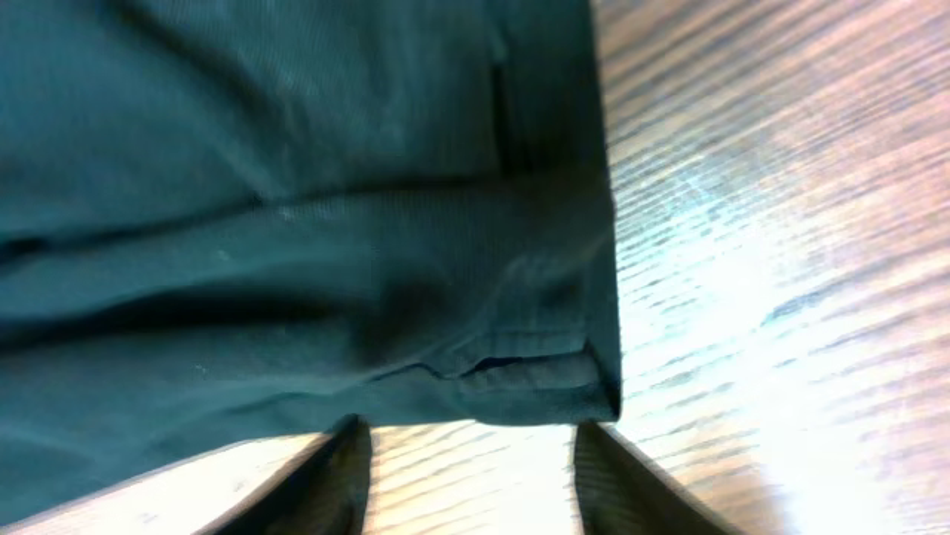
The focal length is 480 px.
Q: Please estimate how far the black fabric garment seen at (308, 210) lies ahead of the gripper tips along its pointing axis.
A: ~0.049 metres
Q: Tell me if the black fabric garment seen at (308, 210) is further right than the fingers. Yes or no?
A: no
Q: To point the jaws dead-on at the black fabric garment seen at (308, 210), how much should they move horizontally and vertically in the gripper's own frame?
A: 0.043 metres left and 0.032 metres up
